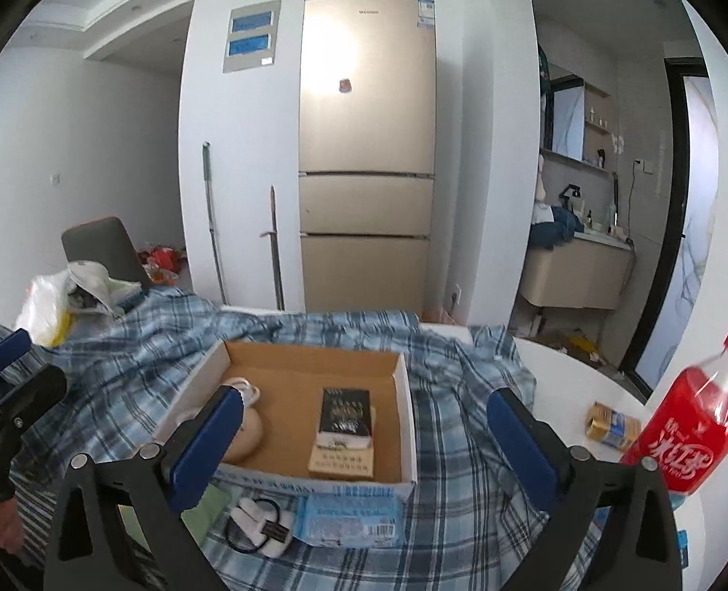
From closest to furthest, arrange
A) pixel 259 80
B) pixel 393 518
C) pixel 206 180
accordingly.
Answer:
pixel 393 518, pixel 259 80, pixel 206 180

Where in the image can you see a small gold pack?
(613, 425)

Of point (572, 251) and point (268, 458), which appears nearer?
point (268, 458)

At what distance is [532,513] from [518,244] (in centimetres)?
127.4

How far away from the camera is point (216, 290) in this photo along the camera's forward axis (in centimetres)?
182.3

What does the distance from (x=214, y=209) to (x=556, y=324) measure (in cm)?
246.9

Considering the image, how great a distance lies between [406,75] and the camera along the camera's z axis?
875 mm

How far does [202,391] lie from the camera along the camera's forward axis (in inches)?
11.76

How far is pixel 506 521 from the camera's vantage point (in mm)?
167

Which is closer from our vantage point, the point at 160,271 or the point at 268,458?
the point at 268,458

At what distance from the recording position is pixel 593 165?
1339mm

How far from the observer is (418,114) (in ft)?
3.10

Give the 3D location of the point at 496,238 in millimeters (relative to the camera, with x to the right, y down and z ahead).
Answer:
(594, -257, 1213)

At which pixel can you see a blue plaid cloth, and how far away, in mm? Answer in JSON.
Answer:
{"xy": [459, 464], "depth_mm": 248}

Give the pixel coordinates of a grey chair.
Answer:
(104,248)

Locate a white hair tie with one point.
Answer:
[262,521]

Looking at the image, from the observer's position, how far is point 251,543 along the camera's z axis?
160 millimetres

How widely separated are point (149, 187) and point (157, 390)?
10.422 ft

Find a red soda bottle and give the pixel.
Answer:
(689, 430)

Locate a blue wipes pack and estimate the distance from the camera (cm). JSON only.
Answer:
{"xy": [348, 512], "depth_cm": 18.1}

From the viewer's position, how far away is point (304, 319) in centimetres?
46.3

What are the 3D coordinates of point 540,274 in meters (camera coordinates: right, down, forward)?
(0.876, -0.108, 1.274)

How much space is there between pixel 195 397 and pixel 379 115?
106.3 cm
